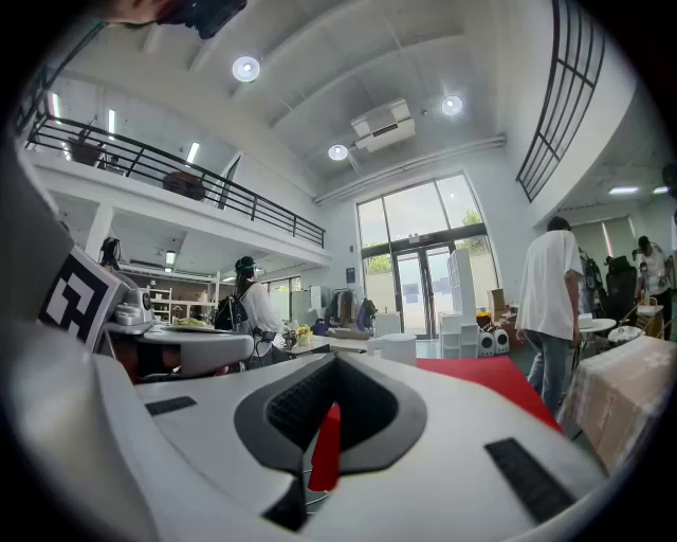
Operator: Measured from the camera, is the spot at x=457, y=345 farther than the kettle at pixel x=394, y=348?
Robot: Yes
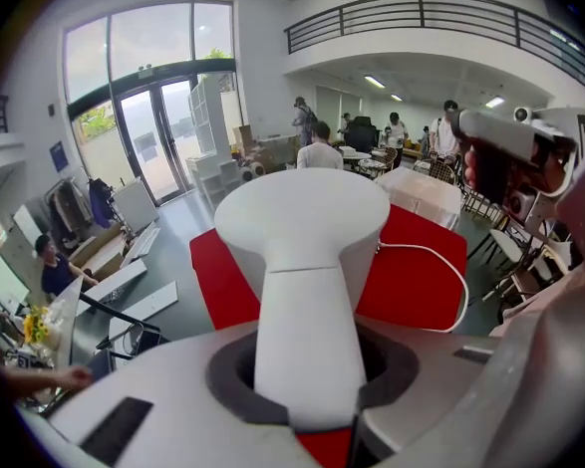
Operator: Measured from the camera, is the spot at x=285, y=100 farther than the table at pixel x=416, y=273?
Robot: Yes
